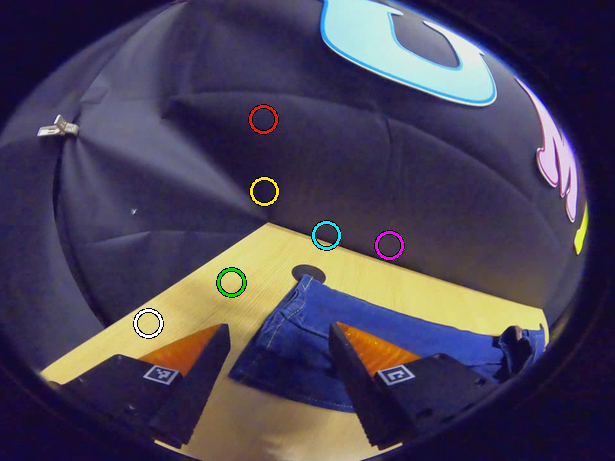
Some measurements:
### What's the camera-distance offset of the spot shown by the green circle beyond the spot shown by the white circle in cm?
11.1 cm

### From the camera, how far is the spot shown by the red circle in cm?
28.7 cm

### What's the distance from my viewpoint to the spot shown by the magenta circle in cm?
37.7 cm

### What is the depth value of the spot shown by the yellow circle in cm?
38.8 cm

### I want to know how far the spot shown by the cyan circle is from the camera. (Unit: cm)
41.9 cm

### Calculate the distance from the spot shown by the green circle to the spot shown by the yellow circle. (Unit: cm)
21.4 cm

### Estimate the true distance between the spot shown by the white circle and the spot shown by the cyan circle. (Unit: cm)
35.6 cm

